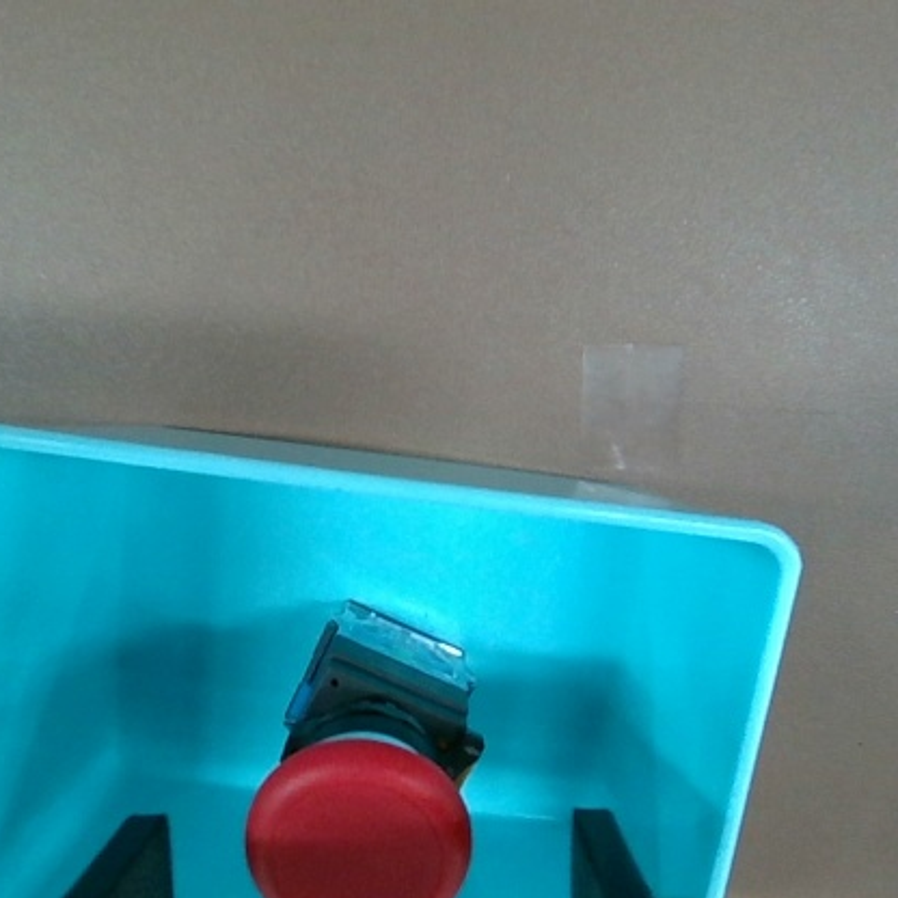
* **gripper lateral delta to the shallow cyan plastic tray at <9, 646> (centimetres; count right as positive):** -7.2
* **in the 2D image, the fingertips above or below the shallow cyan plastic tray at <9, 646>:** below
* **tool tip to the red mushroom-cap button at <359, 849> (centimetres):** 1.0
